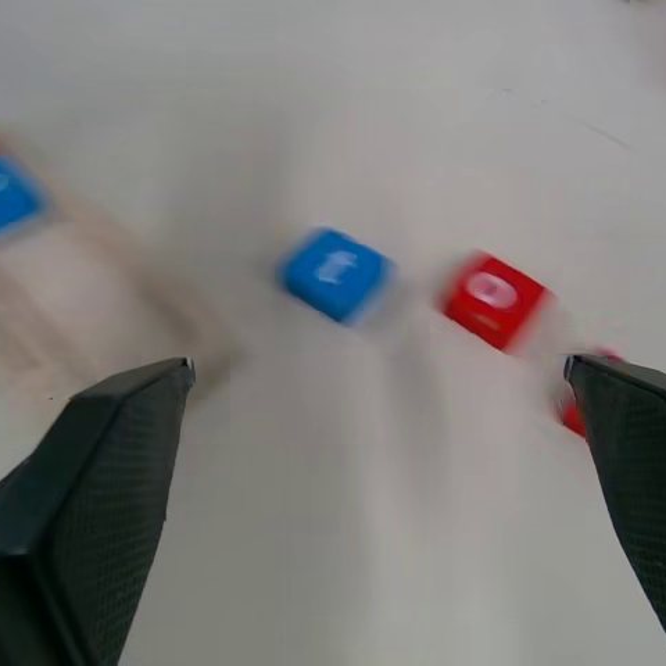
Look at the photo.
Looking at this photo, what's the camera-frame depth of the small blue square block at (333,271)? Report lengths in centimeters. 20.3 cm
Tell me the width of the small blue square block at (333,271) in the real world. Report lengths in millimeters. 33 mm
